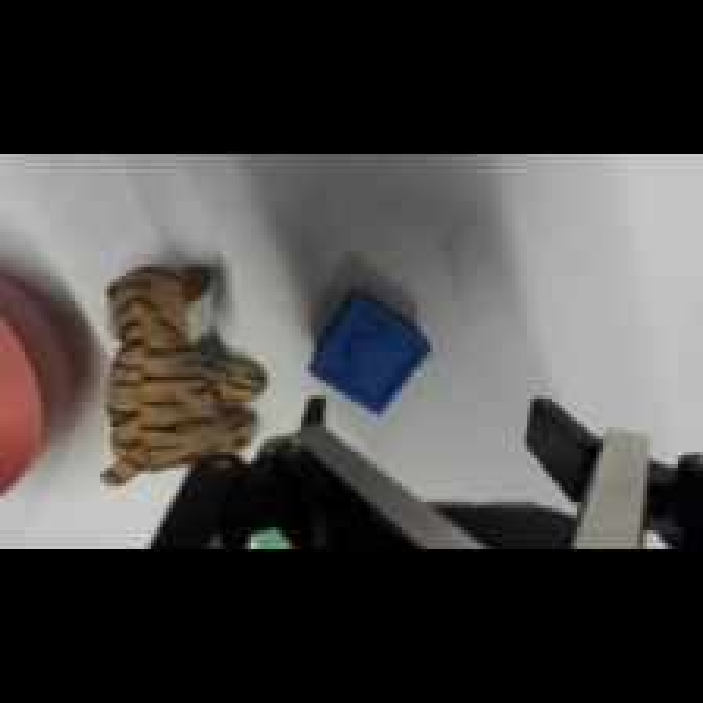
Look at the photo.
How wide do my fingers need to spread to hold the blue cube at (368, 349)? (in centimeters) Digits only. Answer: 5.7
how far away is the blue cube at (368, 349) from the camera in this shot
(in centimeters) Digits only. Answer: 22.7
